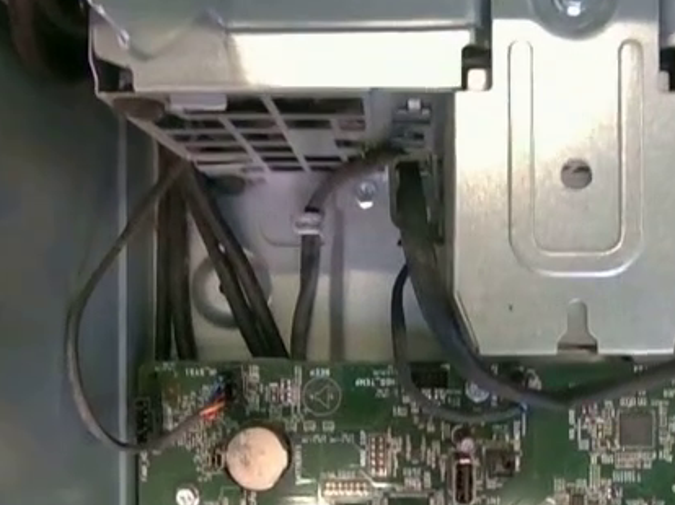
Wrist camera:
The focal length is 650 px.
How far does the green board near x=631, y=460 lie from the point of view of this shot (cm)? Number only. 21.0
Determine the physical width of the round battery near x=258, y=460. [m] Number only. 0.020
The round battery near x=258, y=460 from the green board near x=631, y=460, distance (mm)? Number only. 120
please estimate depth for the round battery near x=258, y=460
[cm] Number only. 20.4
